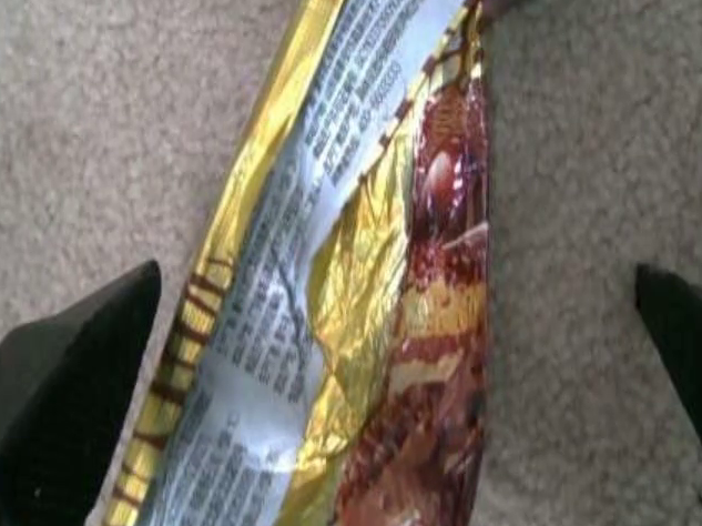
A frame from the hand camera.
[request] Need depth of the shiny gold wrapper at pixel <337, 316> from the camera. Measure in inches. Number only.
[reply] 4.6
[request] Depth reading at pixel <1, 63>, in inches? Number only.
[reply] 6.2
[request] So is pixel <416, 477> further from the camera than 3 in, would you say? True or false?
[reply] true
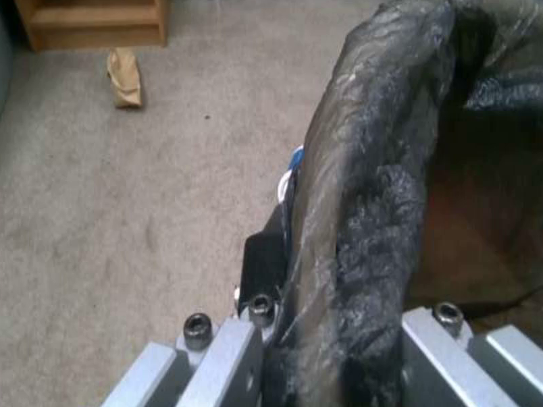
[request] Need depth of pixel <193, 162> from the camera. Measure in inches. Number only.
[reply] 33.5
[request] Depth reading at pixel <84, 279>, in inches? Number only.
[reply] 25.4
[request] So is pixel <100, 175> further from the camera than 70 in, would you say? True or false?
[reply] false
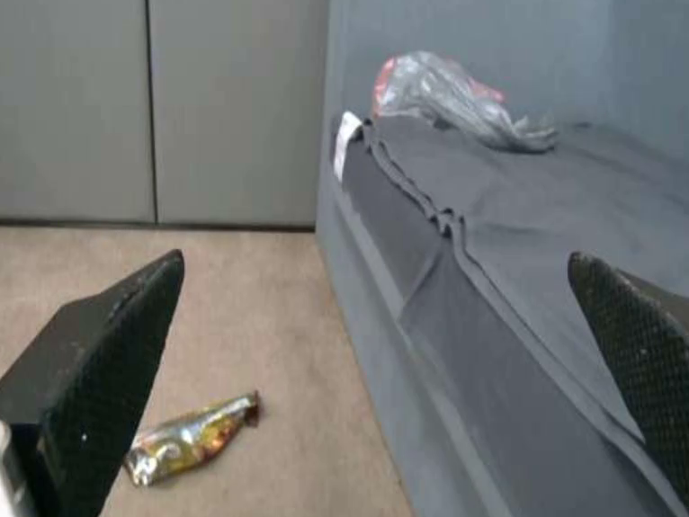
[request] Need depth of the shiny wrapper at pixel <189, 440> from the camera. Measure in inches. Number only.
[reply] 25.2
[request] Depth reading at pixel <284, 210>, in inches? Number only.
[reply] 50.8
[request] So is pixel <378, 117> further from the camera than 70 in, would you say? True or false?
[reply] false
